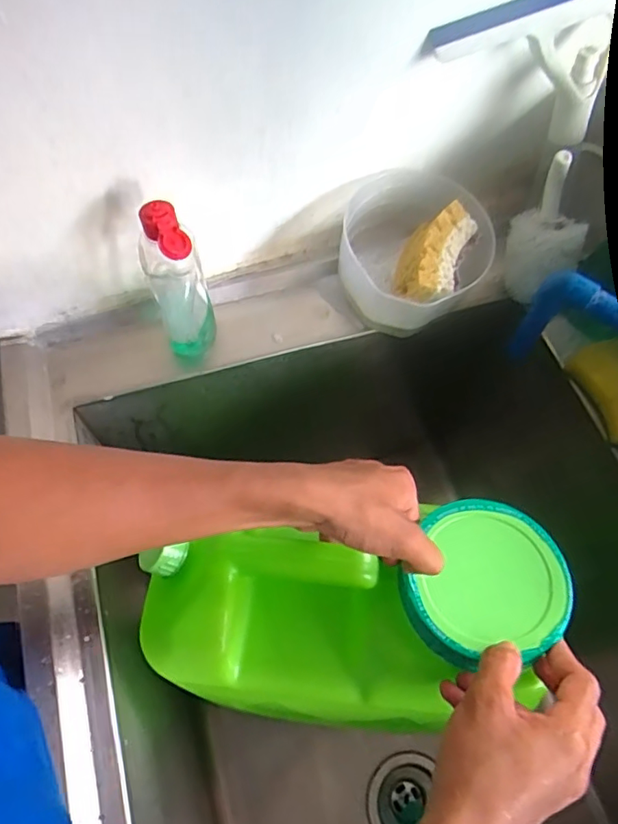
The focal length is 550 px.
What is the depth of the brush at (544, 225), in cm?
52.0
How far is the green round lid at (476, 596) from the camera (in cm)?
39.6
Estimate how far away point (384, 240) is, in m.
0.503
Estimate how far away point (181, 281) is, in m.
0.447
